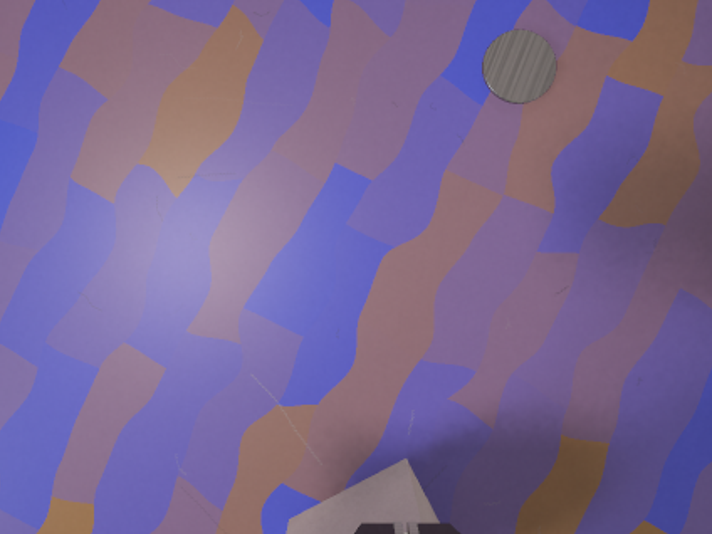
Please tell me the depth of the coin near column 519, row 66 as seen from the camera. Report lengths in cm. Around 17.3 centimeters.
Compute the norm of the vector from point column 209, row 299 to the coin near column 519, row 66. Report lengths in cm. It's about 11.8 centimeters.
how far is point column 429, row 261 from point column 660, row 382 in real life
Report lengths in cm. Somewhere around 8.0 centimeters.
